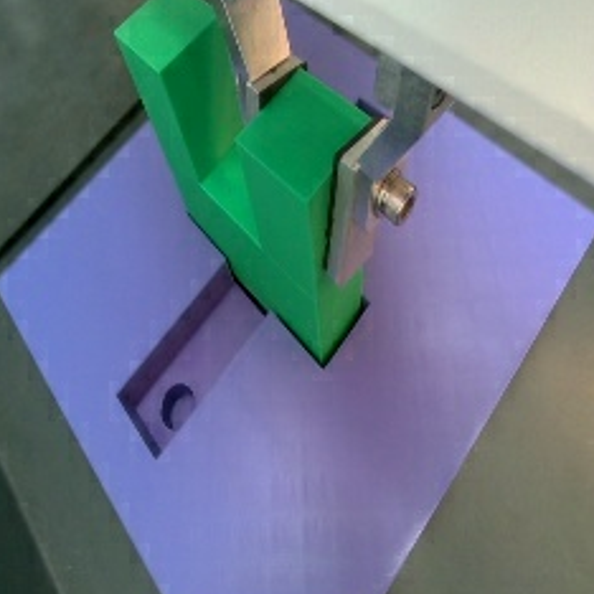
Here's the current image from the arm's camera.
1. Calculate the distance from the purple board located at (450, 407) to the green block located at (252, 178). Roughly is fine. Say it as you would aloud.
Eleven centimetres.
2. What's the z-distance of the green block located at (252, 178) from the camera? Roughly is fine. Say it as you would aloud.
Thirteen centimetres.
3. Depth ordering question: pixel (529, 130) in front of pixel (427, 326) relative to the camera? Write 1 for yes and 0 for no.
1
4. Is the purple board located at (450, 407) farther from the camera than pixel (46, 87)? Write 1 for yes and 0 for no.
0
